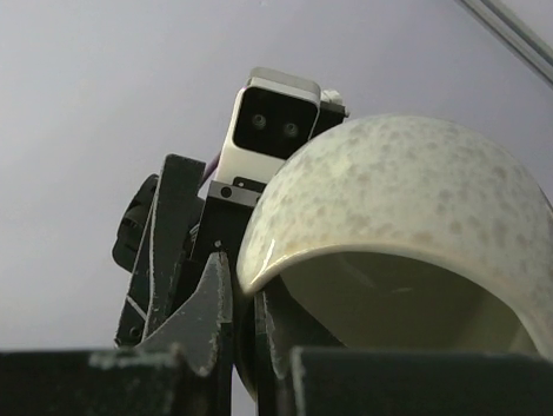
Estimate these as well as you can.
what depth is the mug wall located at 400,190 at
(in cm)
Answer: about 11.1cm
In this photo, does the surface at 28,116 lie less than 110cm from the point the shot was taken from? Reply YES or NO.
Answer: YES
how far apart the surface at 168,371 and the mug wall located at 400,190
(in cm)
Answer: about 8.3cm
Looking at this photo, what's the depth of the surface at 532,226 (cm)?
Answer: about 11.7cm
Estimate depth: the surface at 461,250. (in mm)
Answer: about 103mm
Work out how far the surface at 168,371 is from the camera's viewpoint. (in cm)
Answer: about 4.0cm
